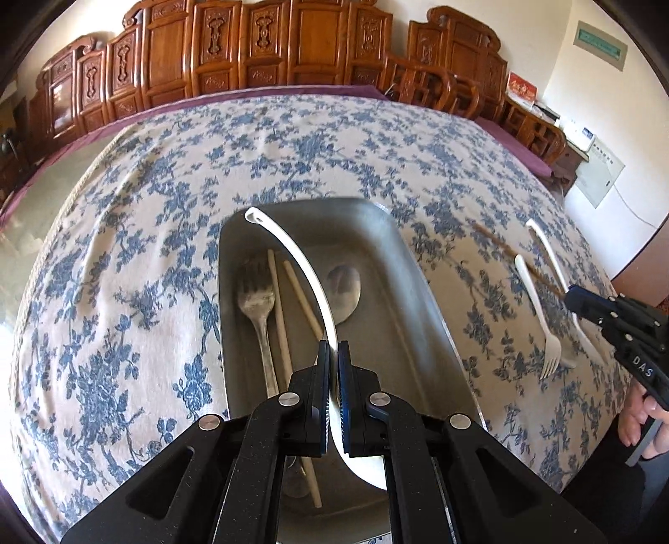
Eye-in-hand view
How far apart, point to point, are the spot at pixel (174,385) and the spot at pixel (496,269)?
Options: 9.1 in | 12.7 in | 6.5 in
12.7 in

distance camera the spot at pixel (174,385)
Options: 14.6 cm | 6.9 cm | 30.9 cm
14.6 cm

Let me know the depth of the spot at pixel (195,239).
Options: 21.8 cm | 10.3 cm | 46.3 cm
21.8 cm

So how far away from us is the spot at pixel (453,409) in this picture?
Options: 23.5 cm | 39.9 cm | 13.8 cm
13.8 cm

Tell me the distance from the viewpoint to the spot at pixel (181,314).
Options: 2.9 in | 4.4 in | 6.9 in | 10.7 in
6.9 in

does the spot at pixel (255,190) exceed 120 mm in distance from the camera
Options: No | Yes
Yes

